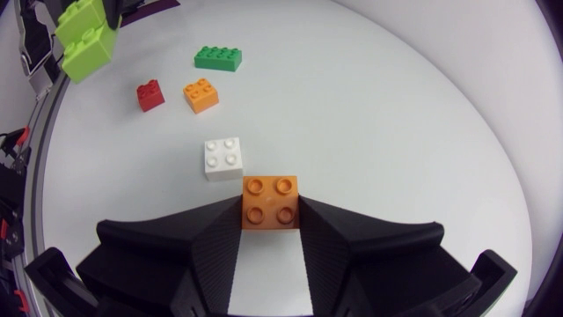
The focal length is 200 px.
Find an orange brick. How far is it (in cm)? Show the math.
Location: (270, 194)
Opposite edges: (270, 176), (270, 228)
Size in the image = 228 - 176 = 52 px
Real size ~ 3.1 cm
Depth = focal length * real size / size in the image = 200 * 3.1 / 52 = 11.9 cm
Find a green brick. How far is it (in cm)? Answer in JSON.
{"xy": [214, 57], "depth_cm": 25.1}
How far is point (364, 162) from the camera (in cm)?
19.7
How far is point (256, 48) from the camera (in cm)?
30.5
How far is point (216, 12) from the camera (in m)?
0.419
